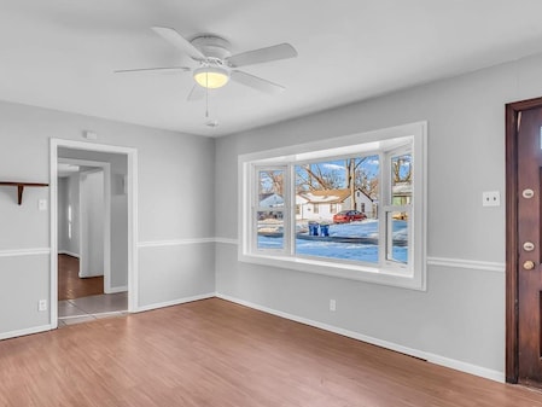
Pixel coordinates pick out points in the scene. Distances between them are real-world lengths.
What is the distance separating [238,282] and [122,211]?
2517 millimetres

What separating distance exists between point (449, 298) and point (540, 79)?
1880 millimetres

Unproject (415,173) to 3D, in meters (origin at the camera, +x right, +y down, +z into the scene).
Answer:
(1.37, -0.28, 3.37)

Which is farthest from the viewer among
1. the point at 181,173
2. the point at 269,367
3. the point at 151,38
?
the point at 181,173

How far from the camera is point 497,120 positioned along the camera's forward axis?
114 inches

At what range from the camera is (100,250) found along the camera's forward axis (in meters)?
7.39

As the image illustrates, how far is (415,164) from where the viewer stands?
11.1ft

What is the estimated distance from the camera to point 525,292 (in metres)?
2.75

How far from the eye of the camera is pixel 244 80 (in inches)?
104

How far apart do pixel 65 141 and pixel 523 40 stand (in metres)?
4.58

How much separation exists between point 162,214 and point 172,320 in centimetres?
150

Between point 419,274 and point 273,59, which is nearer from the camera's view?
point 273,59

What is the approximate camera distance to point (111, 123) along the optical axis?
462 cm

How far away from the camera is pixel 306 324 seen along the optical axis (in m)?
4.29

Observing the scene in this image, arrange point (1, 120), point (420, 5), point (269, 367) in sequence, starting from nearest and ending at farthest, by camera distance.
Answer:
point (420, 5) → point (269, 367) → point (1, 120)

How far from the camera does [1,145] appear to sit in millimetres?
3819

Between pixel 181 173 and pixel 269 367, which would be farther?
pixel 181 173

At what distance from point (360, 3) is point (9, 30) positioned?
2250mm

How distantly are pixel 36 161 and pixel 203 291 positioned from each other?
9.38 feet

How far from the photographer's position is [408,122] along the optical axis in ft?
11.3

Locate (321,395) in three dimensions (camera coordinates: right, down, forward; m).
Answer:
(0.38, 1.43, 2.62)

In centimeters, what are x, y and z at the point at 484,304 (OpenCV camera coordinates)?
(176, 84, 291)

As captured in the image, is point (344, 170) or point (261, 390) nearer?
point (261, 390)
